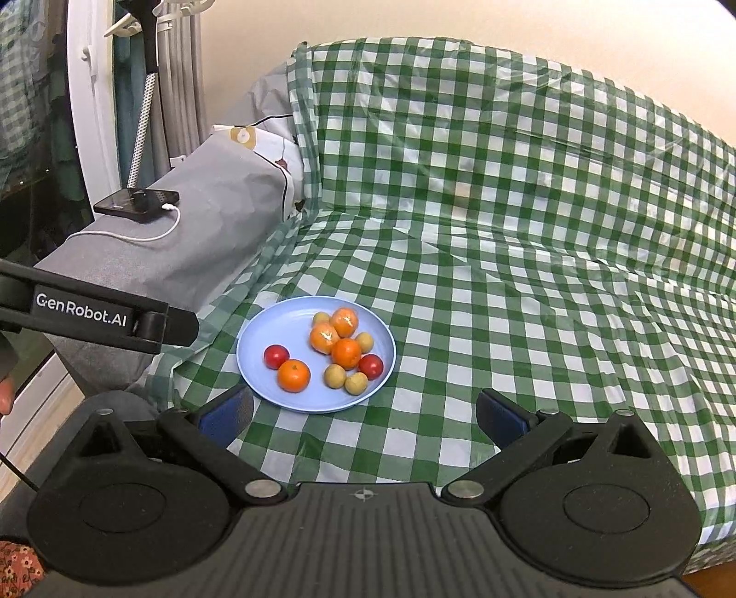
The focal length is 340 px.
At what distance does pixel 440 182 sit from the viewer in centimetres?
71.7

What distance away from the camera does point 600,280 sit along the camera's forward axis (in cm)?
60.3

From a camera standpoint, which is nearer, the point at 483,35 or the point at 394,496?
the point at 394,496

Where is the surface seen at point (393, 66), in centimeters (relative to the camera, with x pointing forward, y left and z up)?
(62.6, -5.9, 53.2)

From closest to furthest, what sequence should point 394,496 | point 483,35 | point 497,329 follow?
1. point 394,496
2. point 497,329
3. point 483,35

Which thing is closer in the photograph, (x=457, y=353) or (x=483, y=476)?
(x=483, y=476)

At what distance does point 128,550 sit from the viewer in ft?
0.107

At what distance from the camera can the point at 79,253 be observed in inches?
12.64

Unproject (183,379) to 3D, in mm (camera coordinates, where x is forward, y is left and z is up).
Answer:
(378, 227, -90)

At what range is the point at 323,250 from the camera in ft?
2.070

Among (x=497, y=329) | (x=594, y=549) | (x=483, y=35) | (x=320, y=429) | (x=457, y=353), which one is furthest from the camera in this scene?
(x=483, y=35)

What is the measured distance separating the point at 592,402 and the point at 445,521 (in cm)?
45.9

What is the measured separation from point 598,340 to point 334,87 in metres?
0.741

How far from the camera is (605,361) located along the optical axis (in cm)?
44.3

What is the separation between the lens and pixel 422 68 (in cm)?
61.2

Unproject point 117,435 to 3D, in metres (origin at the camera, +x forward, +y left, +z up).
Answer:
(0.065, 0.062, -0.032)

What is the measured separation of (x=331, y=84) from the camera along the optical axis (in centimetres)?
65.9

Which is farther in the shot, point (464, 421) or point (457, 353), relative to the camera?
point (457, 353)

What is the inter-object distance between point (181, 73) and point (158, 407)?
99.2 cm

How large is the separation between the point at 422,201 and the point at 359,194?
0.142m

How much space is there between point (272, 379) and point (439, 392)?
0.660 feet

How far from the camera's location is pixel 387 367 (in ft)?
1.350

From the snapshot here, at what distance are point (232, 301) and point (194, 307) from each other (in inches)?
2.54
